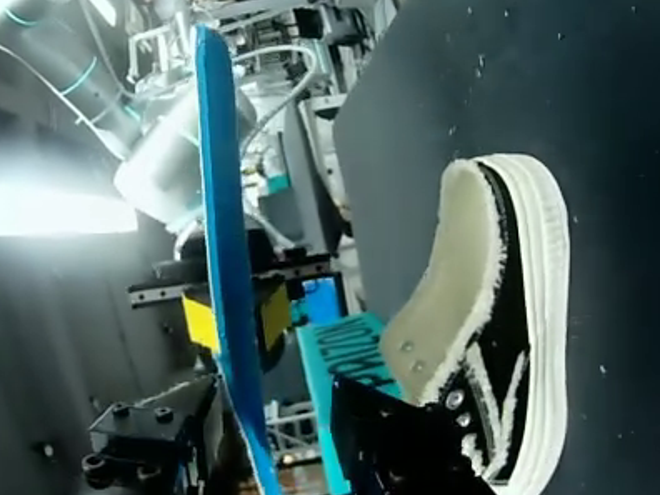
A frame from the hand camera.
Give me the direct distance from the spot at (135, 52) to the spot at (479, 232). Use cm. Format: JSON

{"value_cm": 236.0}

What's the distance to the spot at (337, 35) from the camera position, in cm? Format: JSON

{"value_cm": 202.7}

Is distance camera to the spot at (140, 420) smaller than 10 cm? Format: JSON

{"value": true}

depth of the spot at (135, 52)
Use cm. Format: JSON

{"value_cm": 173.5}

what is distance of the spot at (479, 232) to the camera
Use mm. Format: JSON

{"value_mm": 183}

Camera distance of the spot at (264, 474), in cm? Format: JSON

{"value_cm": 10.0}

